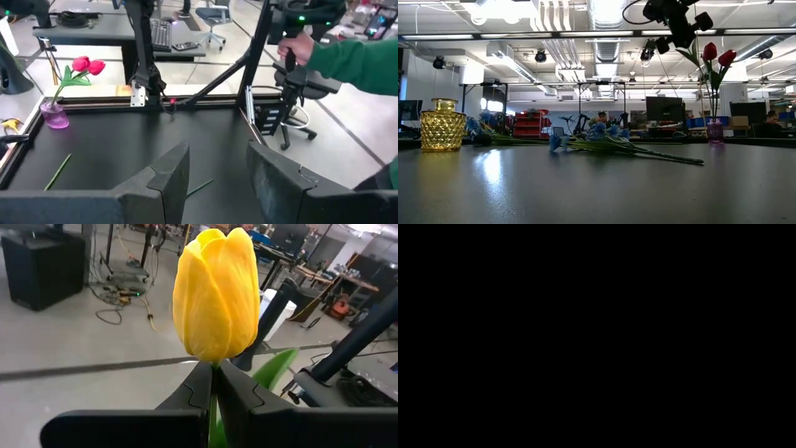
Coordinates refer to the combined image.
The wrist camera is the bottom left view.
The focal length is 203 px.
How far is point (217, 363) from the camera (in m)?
0.09
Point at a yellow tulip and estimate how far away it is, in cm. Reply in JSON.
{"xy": [217, 292], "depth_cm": 7.9}
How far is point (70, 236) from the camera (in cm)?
185.7
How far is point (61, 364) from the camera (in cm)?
144.2
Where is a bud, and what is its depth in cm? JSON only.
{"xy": [215, 305], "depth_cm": 8.0}
